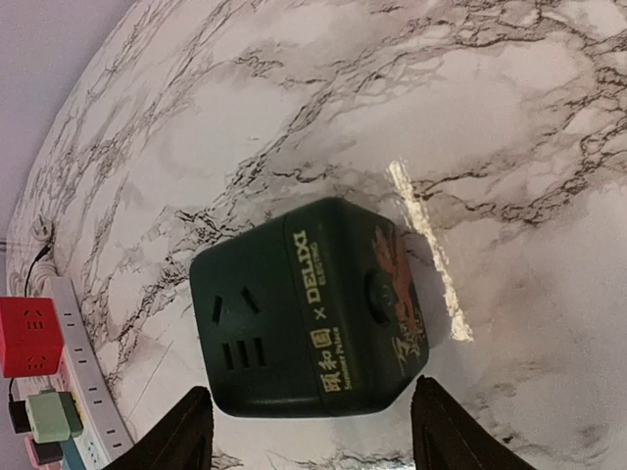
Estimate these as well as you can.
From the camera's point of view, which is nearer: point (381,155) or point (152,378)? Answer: Point (381,155)
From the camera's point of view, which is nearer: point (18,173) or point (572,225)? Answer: Point (572,225)
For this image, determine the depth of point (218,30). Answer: Roughly 8.2 inches
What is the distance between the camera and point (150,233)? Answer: Roughly 8.6 inches
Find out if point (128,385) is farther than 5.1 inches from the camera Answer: Yes
